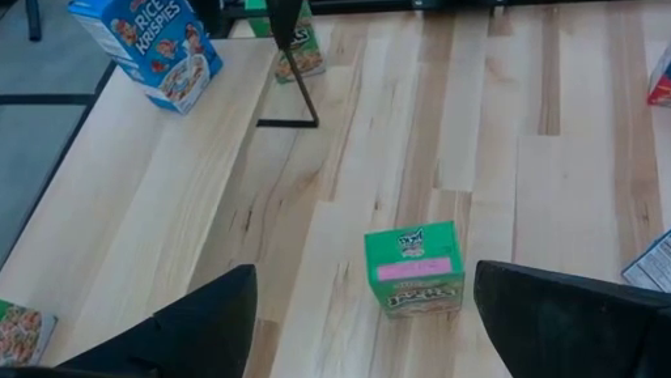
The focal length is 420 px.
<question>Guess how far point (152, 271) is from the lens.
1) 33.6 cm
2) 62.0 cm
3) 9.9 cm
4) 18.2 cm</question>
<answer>1)</answer>
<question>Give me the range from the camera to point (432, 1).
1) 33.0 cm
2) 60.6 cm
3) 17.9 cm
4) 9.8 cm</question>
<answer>2)</answer>
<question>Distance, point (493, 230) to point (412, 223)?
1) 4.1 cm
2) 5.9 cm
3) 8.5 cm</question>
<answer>3)</answer>
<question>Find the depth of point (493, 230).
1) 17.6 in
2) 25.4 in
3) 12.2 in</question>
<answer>1)</answer>
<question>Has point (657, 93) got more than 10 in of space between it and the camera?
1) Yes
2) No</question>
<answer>1)</answer>
